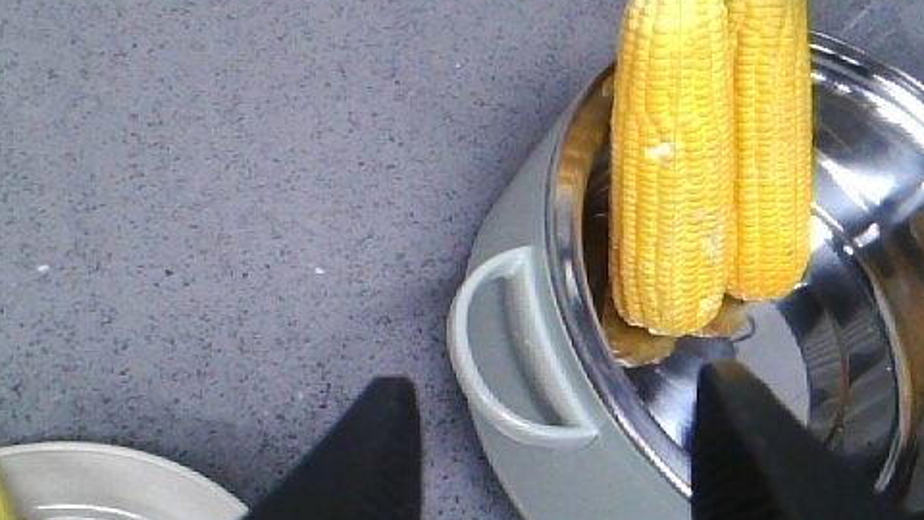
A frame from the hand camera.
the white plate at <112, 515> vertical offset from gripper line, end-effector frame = down by 16.8 cm
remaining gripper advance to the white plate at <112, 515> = 18.9 cm
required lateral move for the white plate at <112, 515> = left
